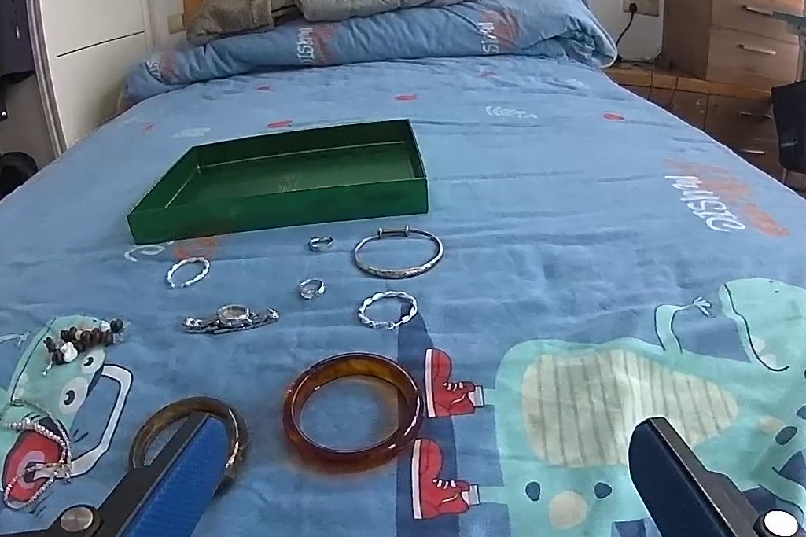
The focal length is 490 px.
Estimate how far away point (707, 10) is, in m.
1.363
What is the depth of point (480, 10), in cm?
130.6
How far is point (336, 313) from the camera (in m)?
0.326
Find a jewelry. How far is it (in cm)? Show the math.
Location: (340, 366)
Edge pixels: (283, 420), (420, 404)
Apparent span = √((420 - 283)² + (420 - 404)²) = 138 px
Actual span ≈ 7.4 cm
Depth = focal length × actual span / apparent span = 490 × 7.4 / 138 = 26.3 cm
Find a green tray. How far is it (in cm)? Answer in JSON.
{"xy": [371, 167], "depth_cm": 55.1}
